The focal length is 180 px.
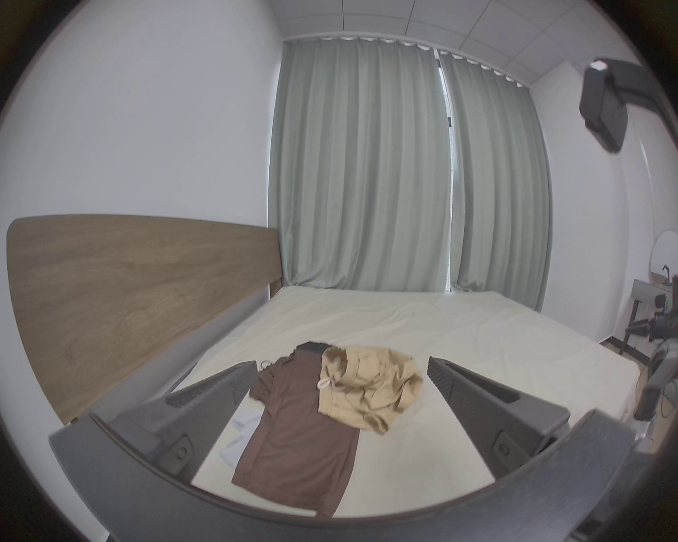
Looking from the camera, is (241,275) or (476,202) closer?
(241,275)

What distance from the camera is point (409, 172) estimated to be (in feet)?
4.273

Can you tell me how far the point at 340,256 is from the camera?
1450 mm

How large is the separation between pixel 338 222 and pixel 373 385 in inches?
47.71

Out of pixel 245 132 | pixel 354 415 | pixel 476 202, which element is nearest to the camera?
pixel 354 415

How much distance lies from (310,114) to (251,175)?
730mm

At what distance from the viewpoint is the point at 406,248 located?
144.4 centimetres

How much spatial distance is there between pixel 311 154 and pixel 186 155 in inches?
38.58

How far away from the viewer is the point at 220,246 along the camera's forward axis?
2.341ft

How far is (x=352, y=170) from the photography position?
1.315 m

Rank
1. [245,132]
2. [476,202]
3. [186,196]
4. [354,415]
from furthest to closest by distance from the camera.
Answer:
1. [476,202]
2. [245,132]
3. [186,196]
4. [354,415]

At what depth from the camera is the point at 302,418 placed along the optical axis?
1.094 ft

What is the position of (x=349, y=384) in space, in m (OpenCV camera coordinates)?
(0.024, 0.268, 0.389)

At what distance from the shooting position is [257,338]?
2.252ft

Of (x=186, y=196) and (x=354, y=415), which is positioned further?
(x=186, y=196)

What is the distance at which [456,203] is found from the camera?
1.324 metres

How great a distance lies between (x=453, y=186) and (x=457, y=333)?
1221mm

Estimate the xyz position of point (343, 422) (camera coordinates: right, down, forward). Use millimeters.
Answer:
(11, 343, 342)

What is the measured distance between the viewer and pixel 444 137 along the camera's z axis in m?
1.208

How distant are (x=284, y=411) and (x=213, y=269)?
607mm

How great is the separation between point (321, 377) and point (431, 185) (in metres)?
1.535

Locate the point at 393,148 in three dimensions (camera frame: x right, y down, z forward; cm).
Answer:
(44.0, -99.8, 127.9)

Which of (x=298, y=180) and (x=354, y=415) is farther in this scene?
(x=298, y=180)
